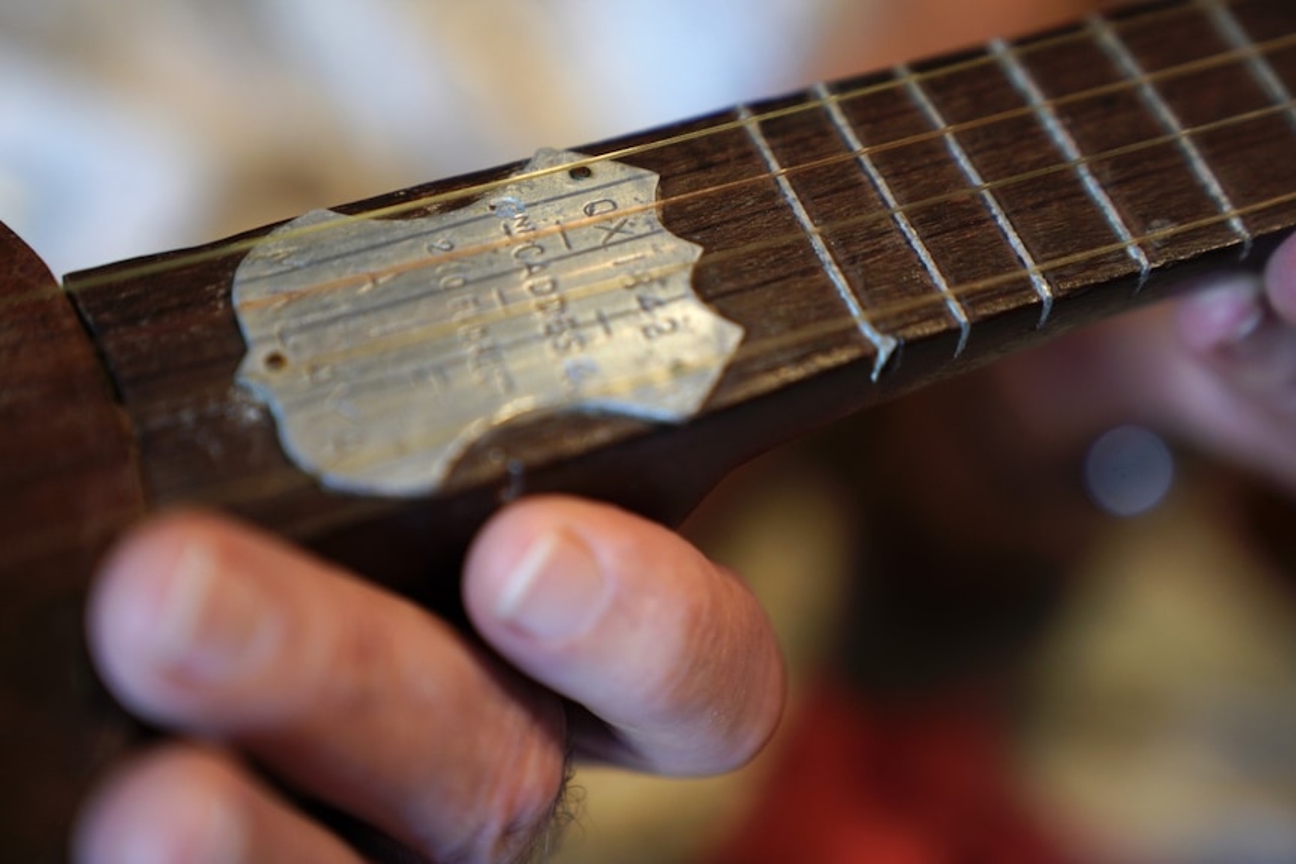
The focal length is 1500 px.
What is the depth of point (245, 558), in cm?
13.4
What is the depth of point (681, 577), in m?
0.156
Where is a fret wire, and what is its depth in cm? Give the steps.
Pixel: (896, 211)
Edge pixels: (818, 84), (965, 346)
Size in the image = sqrt((965 - 818)^2 + (346 - 84)^2) = 300 px
Physical size: about 3.4 cm
Depth = focal length * physical size / size in the image = 1500 * 3.4 / 300 = 17.0 cm
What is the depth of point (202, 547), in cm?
13.2
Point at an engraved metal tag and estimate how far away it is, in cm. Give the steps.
Pixel: (472, 322)
Edge pixels: (242, 367), (689, 281)
Size in the image = sqrt((689 - 242)^2 + (367 - 281)^2) = 455 px
Physical size: about 4.6 cm
Depth = focal length * physical size / size in the image = 1500 * 4.6 / 455 = 15.2 cm
